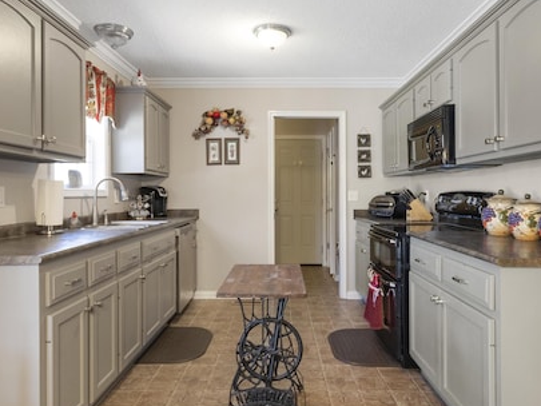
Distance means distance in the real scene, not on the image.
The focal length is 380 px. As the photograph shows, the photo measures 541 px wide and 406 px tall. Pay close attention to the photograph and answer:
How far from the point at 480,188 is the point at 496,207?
0.65 m

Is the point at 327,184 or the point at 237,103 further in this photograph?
the point at 327,184

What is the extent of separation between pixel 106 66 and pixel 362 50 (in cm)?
234

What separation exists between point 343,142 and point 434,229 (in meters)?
1.76

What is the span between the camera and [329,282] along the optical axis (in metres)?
5.16

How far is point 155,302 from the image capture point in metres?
2.92

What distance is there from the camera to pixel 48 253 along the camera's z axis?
1.58 m

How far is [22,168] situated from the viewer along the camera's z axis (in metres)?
2.31

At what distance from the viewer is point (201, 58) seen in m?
3.57

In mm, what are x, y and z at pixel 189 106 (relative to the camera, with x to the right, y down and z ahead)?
(-929, -1109, 4297)

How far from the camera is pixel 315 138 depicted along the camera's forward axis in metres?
6.43

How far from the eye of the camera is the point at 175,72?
13.2 ft

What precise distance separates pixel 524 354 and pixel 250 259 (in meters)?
3.09

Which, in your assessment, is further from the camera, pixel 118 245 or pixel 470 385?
pixel 118 245

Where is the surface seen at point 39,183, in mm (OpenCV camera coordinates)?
(-1484, -127, 2427)

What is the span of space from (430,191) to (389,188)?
1.91 ft

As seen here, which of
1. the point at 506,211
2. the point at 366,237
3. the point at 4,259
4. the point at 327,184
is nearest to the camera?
the point at 4,259

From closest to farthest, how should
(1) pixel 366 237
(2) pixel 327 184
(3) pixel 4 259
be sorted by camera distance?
1. (3) pixel 4 259
2. (1) pixel 366 237
3. (2) pixel 327 184

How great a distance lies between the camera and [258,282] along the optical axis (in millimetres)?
1885

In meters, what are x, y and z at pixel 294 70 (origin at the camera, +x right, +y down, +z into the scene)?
(0.25, -1.40, 3.95)

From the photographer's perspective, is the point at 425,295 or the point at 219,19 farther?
the point at 219,19

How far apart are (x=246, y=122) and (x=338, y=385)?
2.88 m

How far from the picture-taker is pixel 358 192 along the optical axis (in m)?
4.32
